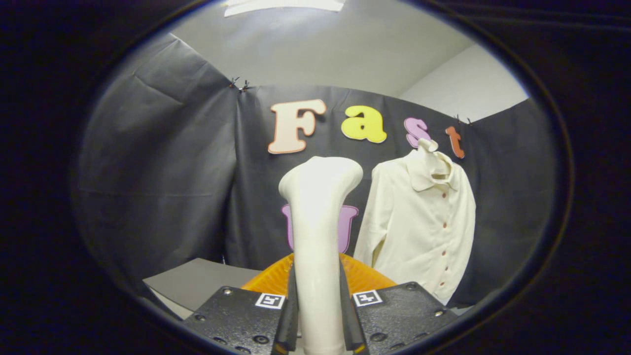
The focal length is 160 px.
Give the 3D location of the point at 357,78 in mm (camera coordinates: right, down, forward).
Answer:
(546, -1663, 1725)

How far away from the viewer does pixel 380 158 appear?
71.6cm

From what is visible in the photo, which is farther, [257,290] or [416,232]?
[416,232]

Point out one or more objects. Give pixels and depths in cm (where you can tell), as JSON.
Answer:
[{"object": "grey tabletop", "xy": [197, 283]}, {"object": "white garment steamer", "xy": [318, 231]}, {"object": "cream button-up shirt", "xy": [419, 222], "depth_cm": 31.6}, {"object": "black cloth wall", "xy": [162, 172]}]

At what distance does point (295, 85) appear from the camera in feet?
2.48

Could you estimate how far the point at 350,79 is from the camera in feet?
5.72

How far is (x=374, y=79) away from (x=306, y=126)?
193.1 cm

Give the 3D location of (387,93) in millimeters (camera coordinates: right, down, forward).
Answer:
(1086, -1620, 1992)

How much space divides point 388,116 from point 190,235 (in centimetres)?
112.0

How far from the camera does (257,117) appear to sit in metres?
0.67

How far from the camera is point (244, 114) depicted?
2.154 ft

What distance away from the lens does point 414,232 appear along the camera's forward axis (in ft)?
1.01

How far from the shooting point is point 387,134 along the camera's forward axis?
0.76 m

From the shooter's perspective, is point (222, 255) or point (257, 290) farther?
point (222, 255)

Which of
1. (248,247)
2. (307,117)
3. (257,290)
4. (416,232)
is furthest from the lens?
(307,117)

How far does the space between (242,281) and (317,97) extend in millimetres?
947

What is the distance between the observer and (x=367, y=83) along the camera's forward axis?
1.80m

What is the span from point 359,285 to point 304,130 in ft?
2.32
